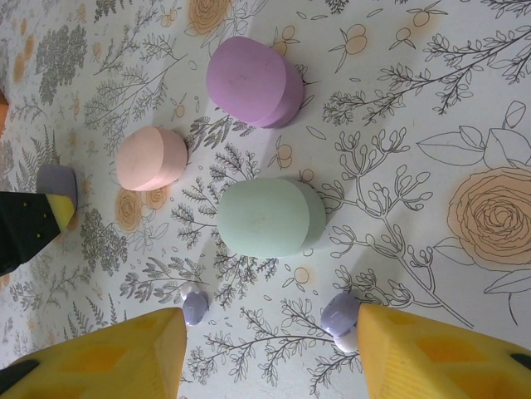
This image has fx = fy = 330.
Operator: Is the purple case at (253, 81)'s width bigger than 0.6in?
Robot: yes
Operator: Which is farther from the spot the photo was taken from, the flowered table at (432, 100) or the purple case at (253, 81)?
Robot: the purple case
Operator: Would the mint case at (270, 218) go between two walls 1in apart?
Robot: no
Operator: Find the distance between the mint case at (270, 218) and the camera. In inches, please. A rough figure will do.
Robot: 6in
Operator: how long the mint case at (270, 218) in real life
In inches, please. A rough figure will do.
Robot: 2in
Operator: What is the distance between the camera and the pink case at (152, 158), in inches? A rough figure will do.
Robot: 9in
